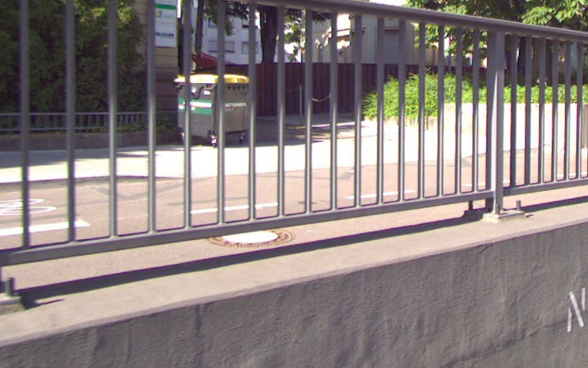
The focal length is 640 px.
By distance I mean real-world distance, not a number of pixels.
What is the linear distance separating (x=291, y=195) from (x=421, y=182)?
84.0 inches

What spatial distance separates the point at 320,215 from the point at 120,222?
6.06 feet

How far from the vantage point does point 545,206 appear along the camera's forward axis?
6869 millimetres

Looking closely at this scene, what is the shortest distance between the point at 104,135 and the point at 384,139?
9609 millimetres

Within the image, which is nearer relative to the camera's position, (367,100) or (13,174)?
(367,100)

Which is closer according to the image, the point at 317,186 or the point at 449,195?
the point at 449,195

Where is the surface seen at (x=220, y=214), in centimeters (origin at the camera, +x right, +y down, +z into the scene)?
(-69, 28, 636)

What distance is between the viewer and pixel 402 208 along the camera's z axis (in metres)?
6.80

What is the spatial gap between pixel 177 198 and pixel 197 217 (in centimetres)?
107

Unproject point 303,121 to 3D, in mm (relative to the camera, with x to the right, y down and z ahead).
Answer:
(339, -1827, 19341)

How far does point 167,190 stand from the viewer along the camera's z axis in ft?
25.5

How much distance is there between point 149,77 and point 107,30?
79.4 inches

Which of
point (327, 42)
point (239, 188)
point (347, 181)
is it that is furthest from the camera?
point (327, 42)

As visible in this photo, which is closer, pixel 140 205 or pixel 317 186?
pixel 140 205

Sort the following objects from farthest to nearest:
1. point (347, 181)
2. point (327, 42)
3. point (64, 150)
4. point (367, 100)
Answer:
point (327, 42)
point (64, 150)
point (347, 181)
point (367, 100)

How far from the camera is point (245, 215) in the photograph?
6298 millimetres

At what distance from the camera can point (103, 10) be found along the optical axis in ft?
39.2

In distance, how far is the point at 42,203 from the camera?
690 cm

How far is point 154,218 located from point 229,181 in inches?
97.6

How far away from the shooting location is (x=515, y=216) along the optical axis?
6.33 meters

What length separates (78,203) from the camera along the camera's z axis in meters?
6.83

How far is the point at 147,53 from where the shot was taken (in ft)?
52.9

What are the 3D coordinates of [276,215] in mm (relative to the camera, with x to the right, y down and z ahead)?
(-157, 293, 6361)
